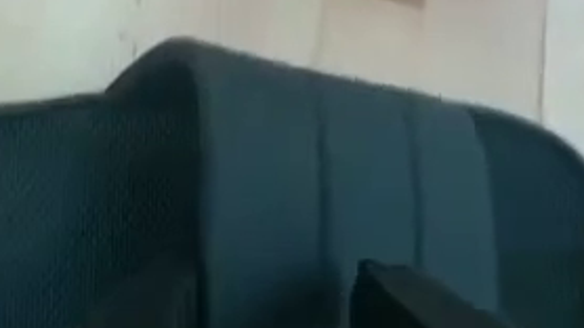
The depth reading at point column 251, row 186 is 0.106 meters.
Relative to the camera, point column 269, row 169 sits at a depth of 0.109 meters.
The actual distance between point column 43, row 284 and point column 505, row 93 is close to 0.146 meters.
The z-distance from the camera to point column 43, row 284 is 0.121 meters.
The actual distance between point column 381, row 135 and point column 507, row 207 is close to 0.055 meters.
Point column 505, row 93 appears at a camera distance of 0.209 meters.
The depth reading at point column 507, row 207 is 0.164 meters.
